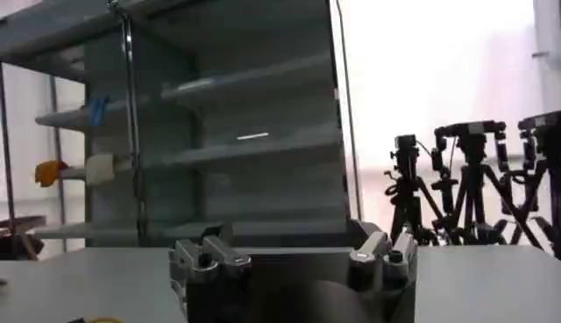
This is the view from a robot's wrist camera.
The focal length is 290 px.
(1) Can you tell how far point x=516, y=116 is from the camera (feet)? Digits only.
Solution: 4.9
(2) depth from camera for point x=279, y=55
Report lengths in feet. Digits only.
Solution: 5.5
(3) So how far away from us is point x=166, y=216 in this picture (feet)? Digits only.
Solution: 4.9
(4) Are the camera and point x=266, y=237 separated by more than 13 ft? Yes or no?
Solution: no
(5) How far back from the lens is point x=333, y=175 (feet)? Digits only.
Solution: 5.0
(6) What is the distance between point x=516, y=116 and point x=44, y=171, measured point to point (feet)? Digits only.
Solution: 8.6
